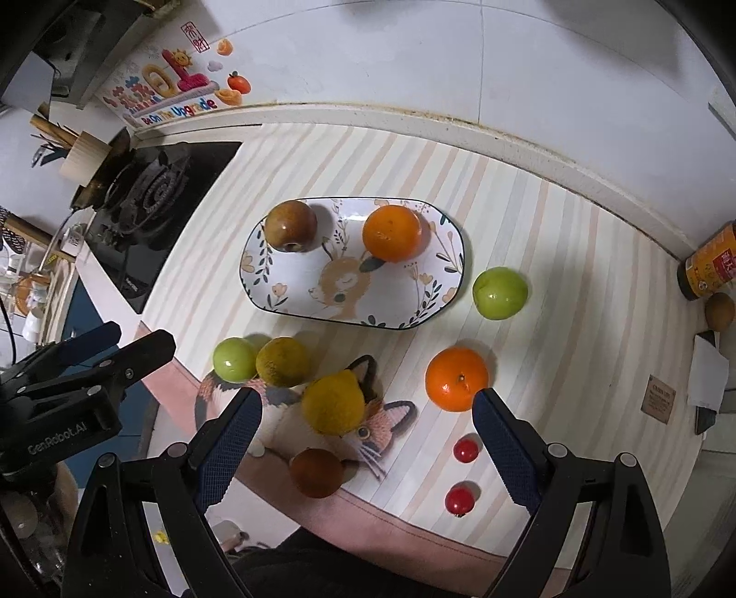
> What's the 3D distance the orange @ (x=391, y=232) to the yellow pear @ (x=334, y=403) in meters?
I get 0.175 metres.
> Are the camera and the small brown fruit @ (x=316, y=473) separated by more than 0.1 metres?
yes
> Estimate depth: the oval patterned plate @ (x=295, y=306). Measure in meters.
The camera is 0.325 metres from the oval patterned plate @ (x=295, y=306).
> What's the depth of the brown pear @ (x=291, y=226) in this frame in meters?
Depth: 0.303 metres.
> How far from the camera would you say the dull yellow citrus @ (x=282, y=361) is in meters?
Roughly 0.273 metres.
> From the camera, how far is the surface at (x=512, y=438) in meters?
It's 0.074 metres away.
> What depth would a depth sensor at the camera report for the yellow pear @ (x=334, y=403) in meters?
Estimated at 0.250 metres.
